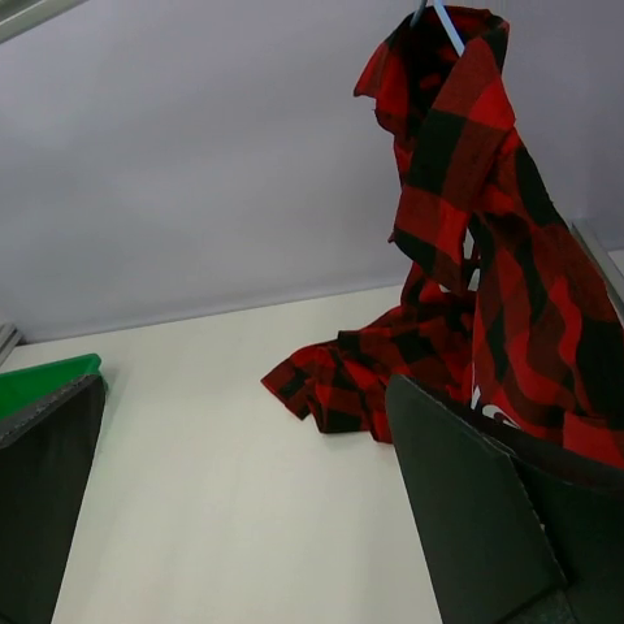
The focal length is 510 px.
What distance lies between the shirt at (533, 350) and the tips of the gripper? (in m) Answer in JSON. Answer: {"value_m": 0.165}
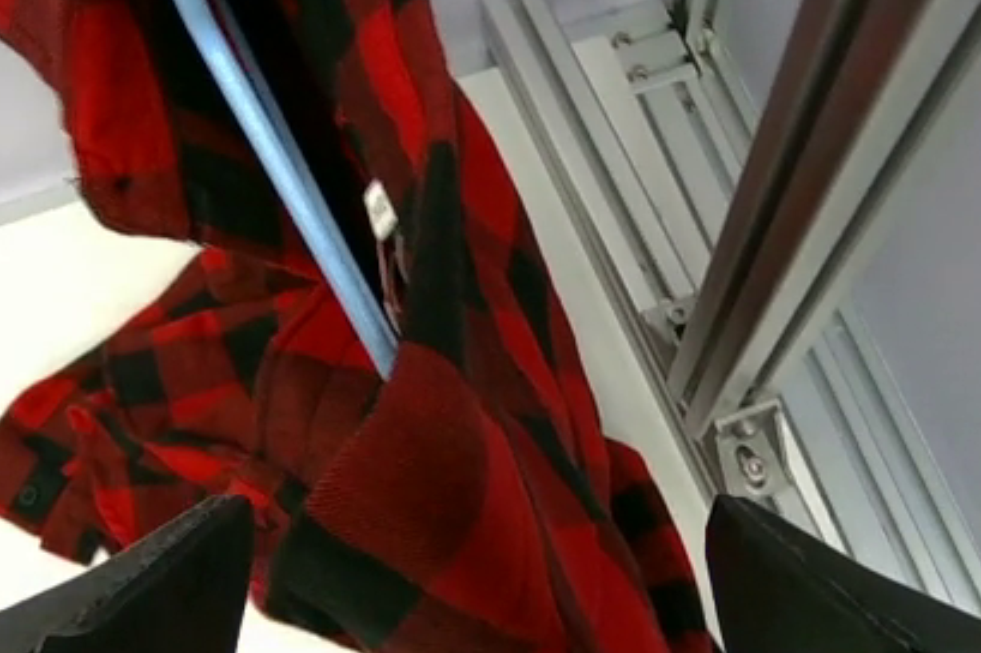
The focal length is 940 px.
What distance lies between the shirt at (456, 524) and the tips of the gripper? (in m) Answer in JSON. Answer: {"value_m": 0.007}
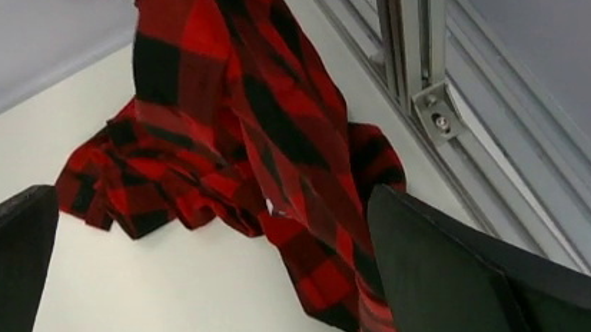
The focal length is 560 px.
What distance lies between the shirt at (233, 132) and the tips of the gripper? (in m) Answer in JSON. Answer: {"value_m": 0.114}
